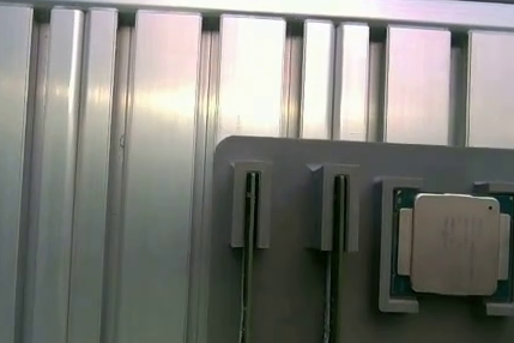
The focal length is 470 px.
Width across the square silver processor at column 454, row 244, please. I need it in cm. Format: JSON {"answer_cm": 3.8}
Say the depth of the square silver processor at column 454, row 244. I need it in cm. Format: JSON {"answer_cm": 20.0}
